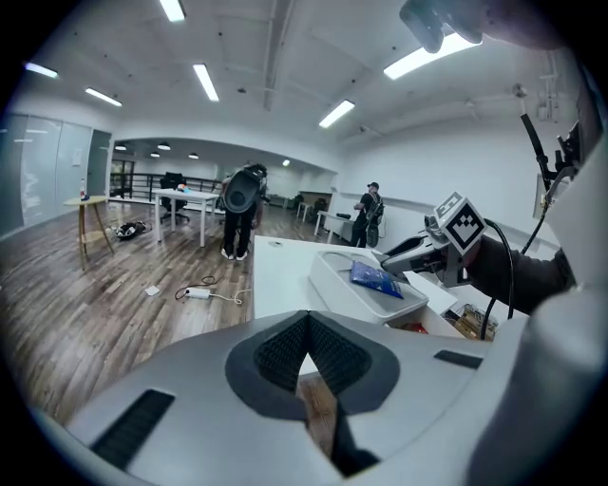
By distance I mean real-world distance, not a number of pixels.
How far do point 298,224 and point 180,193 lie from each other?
147.46 inches

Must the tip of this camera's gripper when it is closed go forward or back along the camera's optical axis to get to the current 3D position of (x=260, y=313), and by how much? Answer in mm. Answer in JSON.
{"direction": "forward", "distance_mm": 137}

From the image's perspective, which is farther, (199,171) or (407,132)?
(199,171)

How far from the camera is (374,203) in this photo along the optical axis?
243.0 cm

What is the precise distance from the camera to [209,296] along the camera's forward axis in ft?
3.636

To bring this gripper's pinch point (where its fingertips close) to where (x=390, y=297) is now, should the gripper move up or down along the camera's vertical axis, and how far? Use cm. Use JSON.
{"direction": "down", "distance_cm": 5.6}

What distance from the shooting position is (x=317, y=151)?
413.8 cm

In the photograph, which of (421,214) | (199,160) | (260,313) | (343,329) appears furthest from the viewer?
(199,160)

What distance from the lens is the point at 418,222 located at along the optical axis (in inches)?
88.28

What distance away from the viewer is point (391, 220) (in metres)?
2.803

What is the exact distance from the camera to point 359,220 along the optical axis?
2.614 meters

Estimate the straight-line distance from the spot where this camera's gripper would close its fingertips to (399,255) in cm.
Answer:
21.1

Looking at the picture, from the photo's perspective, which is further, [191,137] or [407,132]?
[191,137]

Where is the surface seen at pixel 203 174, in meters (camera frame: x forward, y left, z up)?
(3.966, 3.481, 2.281)

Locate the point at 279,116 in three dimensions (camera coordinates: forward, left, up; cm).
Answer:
(339.7, 80.7, 370.4)

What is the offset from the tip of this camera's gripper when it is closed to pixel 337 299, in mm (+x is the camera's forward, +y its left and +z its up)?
(165, -54, -64)

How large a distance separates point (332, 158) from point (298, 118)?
5.464ft

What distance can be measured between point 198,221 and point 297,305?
3.541 metres

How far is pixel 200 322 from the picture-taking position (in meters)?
0.846

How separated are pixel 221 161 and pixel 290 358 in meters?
5.589

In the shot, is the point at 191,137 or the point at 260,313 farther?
the point at 191,137

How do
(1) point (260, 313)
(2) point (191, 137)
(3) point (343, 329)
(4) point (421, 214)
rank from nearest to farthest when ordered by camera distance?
1. (3) point (343, 329)
2. (1) point (260, 313)
3. (4) point (421, 214)
4. (2) point (191, 137)

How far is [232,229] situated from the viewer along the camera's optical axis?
1.773 meters

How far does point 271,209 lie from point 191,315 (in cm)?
535.9

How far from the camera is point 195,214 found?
10.581 feet

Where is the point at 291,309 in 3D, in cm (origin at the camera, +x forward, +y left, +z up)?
(27.7, 3.3, -14.0)

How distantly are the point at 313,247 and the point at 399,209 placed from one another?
2.796 m
